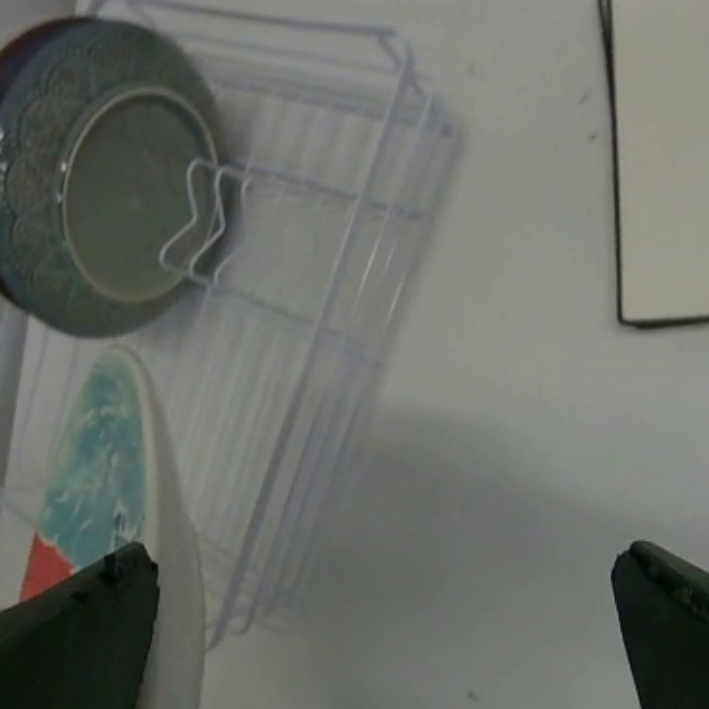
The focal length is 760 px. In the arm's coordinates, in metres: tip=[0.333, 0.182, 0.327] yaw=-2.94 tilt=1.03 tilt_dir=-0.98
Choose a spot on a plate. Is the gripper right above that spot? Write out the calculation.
Plate: at (103, 120)
Where the gripper would land: (705, 512)
Error right in the picture ≈ -0.308 m
Error up in the picture ≈ 0.246 m
Picture right, in the arm's axes = (cos(yaw), sin(yaw)) = (cos(-2.94), sin(-2.94)) = (-0.980, -0.200)
Picture up, in the arm's axes = (-sin(yaw), cos(yaw)) = (0.200, -0.980)
Move = error right × picture right + error up × picture up = -0.308 × (-0.980, -0.200) + 0.246 × (0.200, -0.980) = (0.351, -0.179) m
New position = tip + move = (0.333, 0.182) + (0.351, -0.179) = (0.684, 0.003) m
Length of the move = √(0.351² + (-0.179)²) = 0.394 m
Lined up (within 0.02 m)? 0.394 ≥ 0.02, so no
